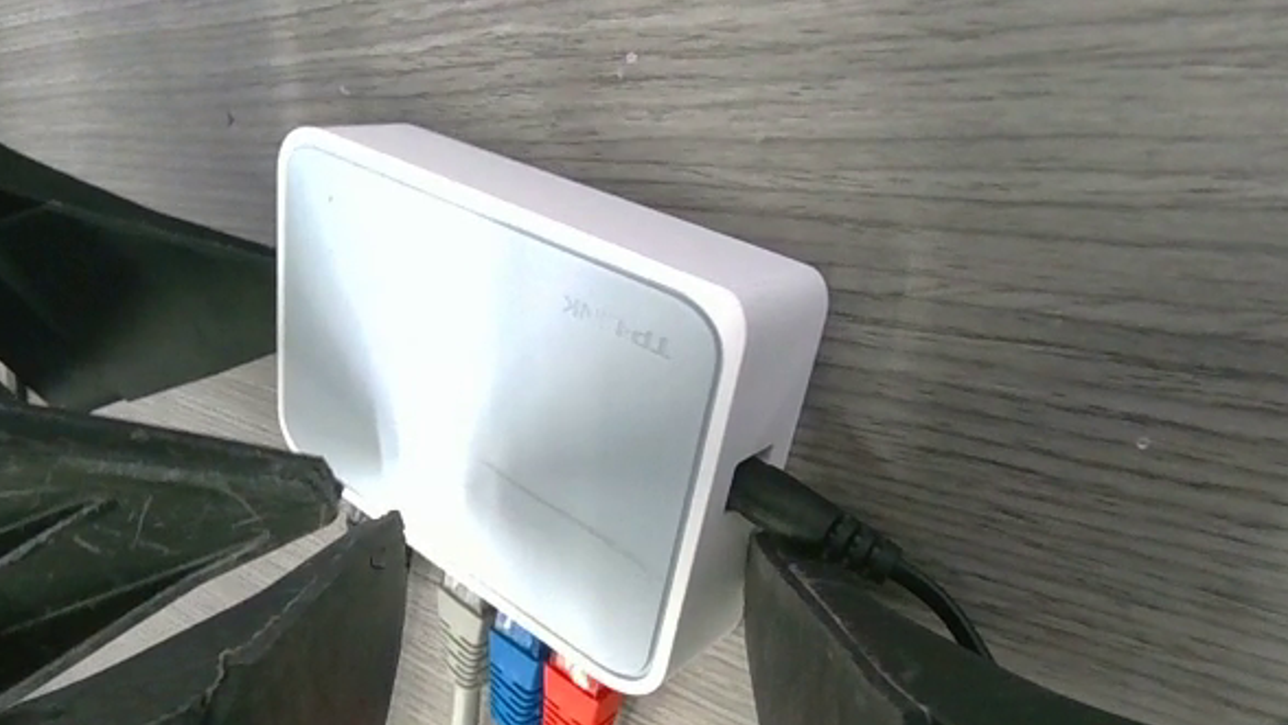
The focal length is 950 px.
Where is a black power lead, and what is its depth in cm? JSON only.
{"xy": [833, 544], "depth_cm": 12.8}
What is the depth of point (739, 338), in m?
0.117
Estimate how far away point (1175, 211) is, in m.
0.103
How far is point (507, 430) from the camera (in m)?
0.148
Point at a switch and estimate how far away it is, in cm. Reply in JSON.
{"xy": [526, 401], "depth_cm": 14.3}
